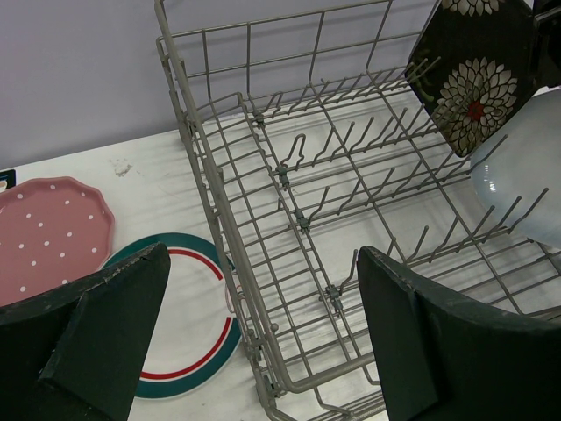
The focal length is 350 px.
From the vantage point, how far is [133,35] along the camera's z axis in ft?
1.36

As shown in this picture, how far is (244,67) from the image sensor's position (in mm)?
511

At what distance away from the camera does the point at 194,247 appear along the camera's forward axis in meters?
0.47

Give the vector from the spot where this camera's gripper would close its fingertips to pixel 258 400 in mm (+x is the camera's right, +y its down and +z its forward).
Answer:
(-13, 200, 248)

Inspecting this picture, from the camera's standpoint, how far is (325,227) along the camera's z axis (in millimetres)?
497

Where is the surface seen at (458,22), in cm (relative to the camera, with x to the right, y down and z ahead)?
(25.0, -26.1, 46.3)

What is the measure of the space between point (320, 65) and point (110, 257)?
0.43 metres

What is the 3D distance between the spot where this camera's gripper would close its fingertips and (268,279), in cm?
31.2

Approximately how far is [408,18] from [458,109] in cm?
17.0

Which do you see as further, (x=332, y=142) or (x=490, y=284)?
(x=332, y=142)

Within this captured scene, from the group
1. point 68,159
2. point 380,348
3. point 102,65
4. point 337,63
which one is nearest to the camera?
point 380,348

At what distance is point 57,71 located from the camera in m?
0.42

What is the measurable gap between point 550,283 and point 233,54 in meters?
0.56

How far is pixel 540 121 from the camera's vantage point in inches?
16.80

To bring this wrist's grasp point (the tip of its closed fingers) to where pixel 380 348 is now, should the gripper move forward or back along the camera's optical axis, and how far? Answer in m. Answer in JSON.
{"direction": "back", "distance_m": 0.032}

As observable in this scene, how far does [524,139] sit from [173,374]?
53.3cm

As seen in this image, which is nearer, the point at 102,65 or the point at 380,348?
the point at 380,348

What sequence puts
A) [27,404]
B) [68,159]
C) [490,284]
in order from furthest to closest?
[68,159] > [490,284] > [27,404]

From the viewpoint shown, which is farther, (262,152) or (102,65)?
(262,152)

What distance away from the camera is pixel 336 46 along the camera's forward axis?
1.763 ft

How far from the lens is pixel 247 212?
0.49 metres

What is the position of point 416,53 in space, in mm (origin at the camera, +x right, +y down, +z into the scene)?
(229, -257, 546)

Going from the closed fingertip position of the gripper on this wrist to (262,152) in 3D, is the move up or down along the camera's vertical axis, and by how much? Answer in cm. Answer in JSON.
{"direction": "up", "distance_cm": 10.8}

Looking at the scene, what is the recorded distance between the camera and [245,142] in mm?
545

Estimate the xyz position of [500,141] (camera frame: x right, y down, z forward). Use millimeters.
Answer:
(309, -99, 465)

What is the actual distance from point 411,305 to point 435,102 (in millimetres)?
543

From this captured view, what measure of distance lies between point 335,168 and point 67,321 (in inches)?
19.27
